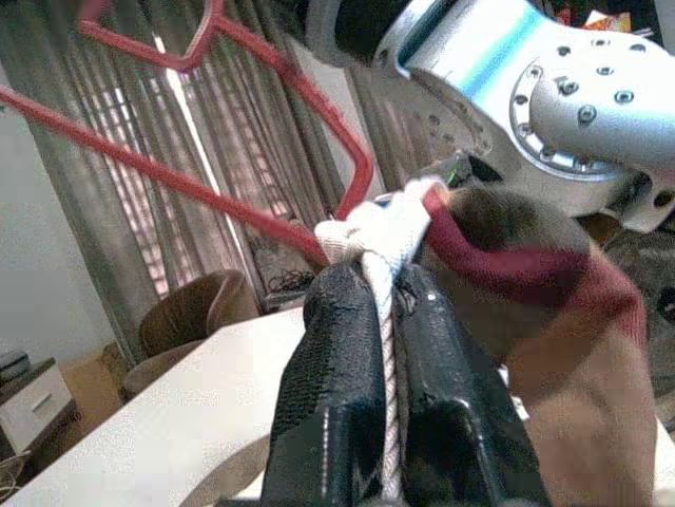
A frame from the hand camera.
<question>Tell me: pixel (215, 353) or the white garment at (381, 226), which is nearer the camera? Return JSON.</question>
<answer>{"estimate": "white garment at (381, 226)"}</answer>
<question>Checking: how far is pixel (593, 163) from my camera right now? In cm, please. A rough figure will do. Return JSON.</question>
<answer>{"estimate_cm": 14}</answer>
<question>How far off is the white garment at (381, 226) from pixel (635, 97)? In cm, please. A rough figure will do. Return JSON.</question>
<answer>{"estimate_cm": 10}</answer>
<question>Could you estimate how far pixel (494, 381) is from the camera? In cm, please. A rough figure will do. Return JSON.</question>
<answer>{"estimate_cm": 6}</answer>
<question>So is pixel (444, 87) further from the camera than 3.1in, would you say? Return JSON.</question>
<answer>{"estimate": true}</answer>
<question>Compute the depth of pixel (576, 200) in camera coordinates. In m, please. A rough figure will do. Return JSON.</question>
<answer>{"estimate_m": 0.14}</answer>
